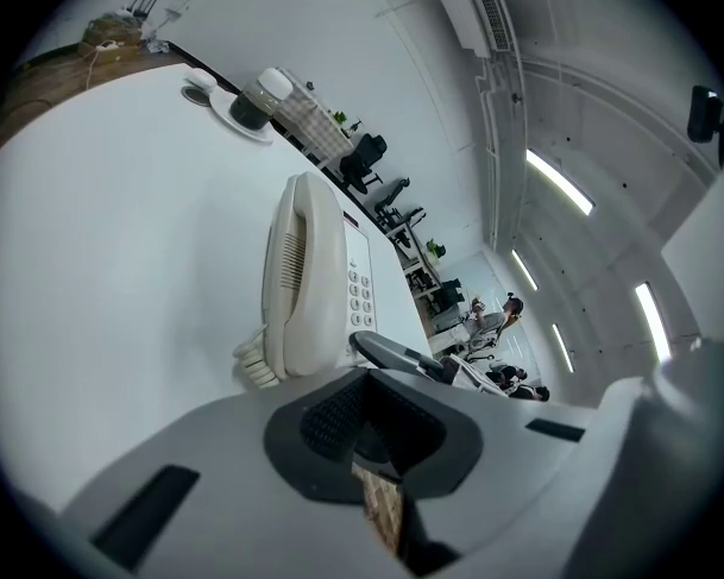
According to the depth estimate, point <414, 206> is 3.4 m from the camera.
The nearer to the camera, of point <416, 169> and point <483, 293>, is point <416, 169>.
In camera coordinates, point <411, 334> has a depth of 0.5 m.
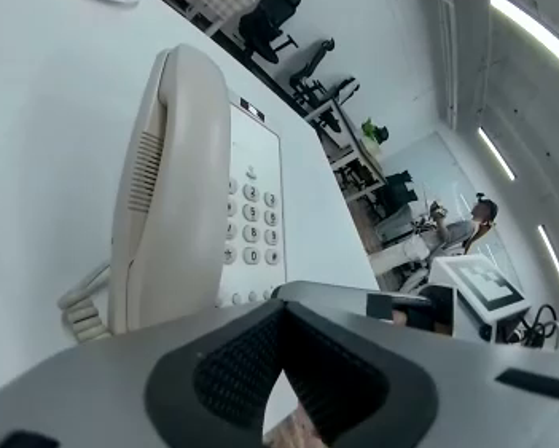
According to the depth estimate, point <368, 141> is 2.0 m from the camera.
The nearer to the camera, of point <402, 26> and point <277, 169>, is point <277, 169>.
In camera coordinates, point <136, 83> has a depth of 0.2 m.
